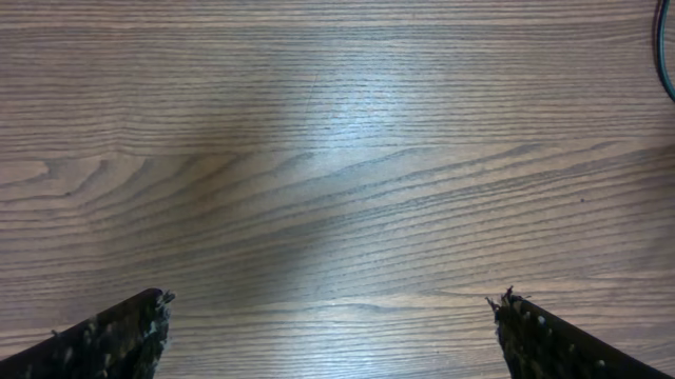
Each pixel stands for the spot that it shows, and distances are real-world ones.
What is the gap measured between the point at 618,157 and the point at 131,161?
0.394m

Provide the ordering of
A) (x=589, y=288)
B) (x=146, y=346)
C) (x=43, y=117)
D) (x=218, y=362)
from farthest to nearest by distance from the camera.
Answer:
(x=589, y=288) → (x=218, y=362) → (x=43, y=117) → (x=146, y=346)

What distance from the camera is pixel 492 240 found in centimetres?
28.8

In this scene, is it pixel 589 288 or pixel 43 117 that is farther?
pixel 589 288

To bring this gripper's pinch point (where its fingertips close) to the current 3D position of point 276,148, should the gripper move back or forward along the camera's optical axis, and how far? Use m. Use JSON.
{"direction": "forward", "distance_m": 0.162}

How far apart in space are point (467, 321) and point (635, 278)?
0.538ft

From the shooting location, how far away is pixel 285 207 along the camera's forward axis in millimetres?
264

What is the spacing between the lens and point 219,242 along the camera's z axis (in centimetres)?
26.1

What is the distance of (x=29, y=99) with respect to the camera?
0.234 meters

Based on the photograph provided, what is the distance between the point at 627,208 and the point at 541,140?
106 mm

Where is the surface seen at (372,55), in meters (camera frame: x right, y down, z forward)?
(0.026, -0.102, 0.257)

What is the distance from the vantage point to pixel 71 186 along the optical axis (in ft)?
0.800

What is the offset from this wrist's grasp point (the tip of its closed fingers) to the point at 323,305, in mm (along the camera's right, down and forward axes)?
(-12, 60, 182)

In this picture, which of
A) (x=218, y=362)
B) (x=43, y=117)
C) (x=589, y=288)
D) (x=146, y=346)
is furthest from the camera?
(x=589, y=288)

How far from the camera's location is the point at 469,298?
0.960 feet

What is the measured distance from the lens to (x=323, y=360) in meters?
0.284

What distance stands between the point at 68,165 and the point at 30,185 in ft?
0.097

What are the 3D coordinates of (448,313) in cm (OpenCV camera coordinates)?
(9.4, 10.5, 29.2)

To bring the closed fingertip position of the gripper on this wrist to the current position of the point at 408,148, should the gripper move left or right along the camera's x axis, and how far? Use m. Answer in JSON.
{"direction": "right", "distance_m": 0.056}

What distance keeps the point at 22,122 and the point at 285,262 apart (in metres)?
0.208

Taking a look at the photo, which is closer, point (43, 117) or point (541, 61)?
point (43, 117)

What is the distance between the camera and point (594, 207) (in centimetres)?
29.6

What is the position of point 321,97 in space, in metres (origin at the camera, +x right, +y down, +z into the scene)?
(-0.013, -0.070, 0.257)

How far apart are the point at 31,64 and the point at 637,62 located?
1.517 feet

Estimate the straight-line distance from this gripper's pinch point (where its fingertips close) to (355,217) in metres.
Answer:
0.177

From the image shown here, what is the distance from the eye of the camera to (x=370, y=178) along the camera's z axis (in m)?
0.269

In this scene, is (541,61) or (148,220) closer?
(148,220)
